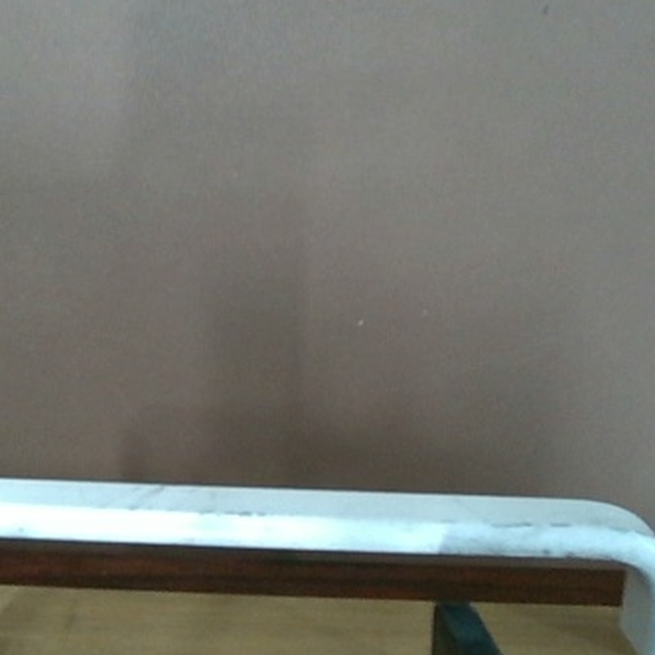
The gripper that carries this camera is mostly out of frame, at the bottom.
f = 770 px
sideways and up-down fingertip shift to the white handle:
1.2 inches to the left, 1.1 inches up
